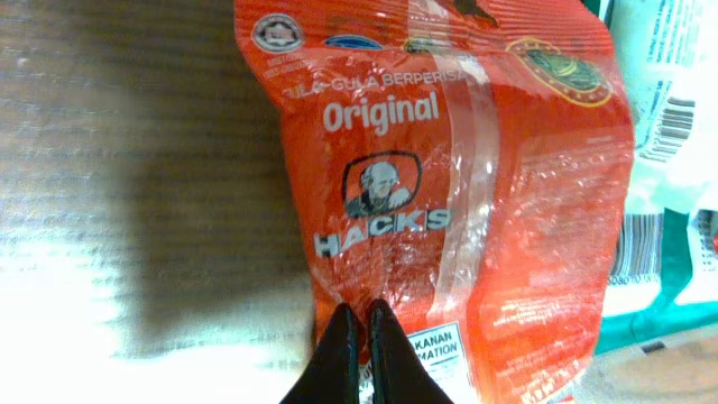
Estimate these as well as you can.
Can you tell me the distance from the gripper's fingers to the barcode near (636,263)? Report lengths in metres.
0.138 m

